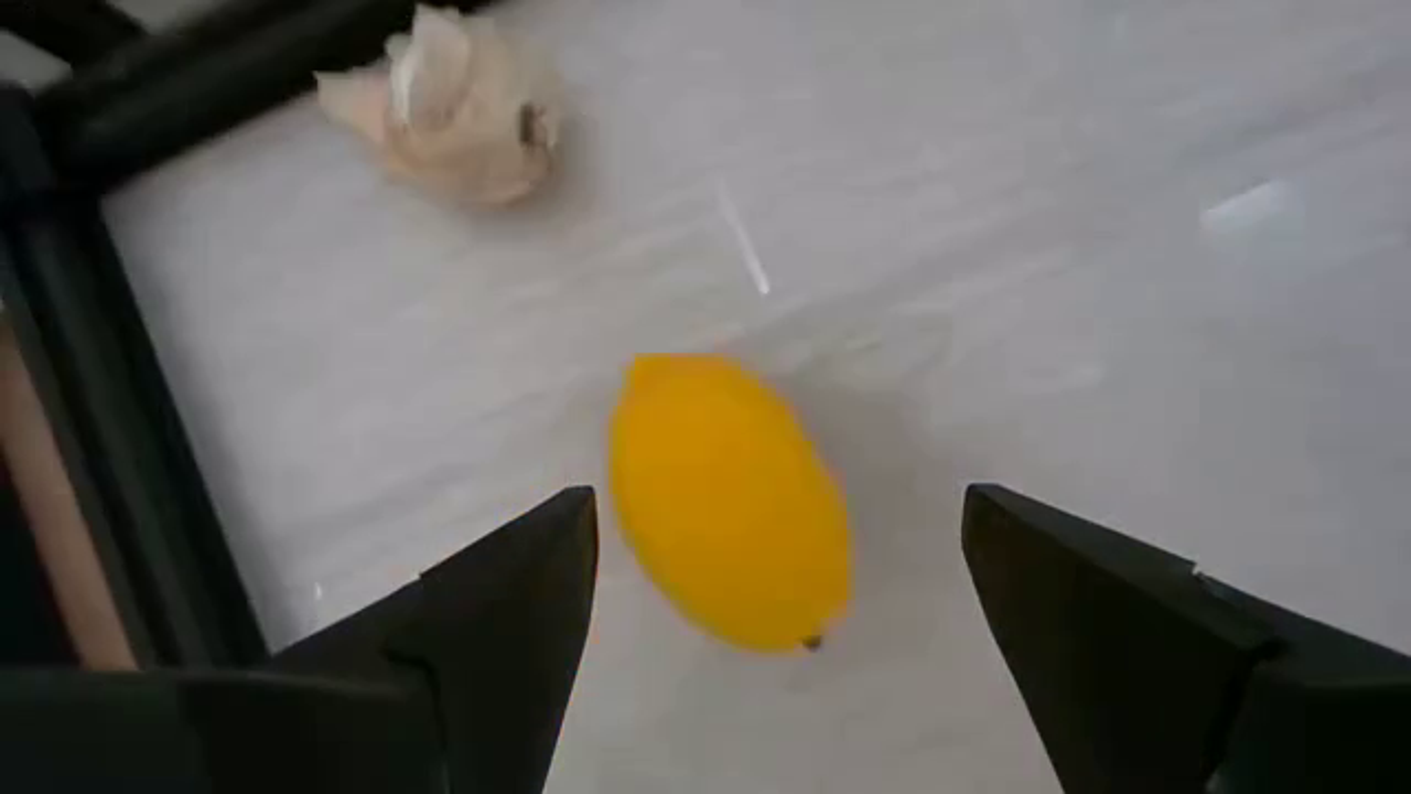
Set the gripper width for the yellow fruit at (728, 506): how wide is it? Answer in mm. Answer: 42 mm
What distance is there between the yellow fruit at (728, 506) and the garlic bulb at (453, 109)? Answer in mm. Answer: 100 mm
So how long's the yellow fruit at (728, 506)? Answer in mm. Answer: 70 mm
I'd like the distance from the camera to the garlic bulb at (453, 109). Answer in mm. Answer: 149 mm
